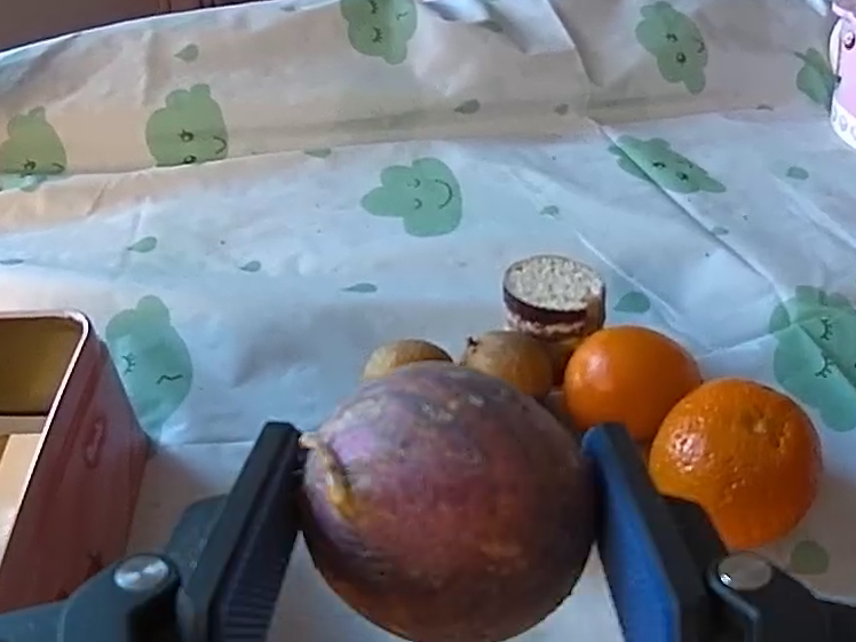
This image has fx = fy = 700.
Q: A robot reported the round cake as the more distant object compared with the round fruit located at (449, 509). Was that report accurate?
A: yes
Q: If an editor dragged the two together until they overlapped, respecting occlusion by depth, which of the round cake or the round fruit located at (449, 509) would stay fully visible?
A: the round fruit
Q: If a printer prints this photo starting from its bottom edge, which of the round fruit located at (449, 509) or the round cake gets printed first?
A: the round fruit
